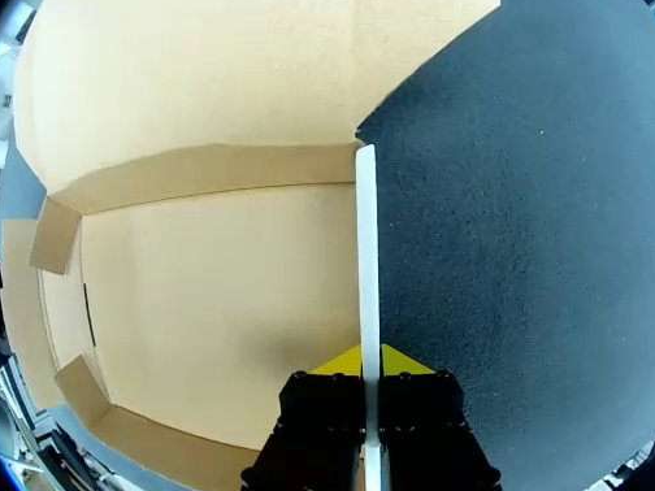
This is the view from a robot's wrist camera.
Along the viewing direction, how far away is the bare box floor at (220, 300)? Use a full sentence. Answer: The camera's distance to the bare box floor at (220, 300) comes out to 11.6 centimetres.
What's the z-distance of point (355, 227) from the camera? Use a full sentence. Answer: The image puts point (355, 227) at a depth of 10.7 centimetres.
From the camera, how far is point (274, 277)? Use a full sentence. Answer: From where the picture was taken, point (274, 277) is about 11.2 centimetres away.
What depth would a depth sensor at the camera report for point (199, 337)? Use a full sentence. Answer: From the lens, point (199, 337) is about 11.8 centimetres away.
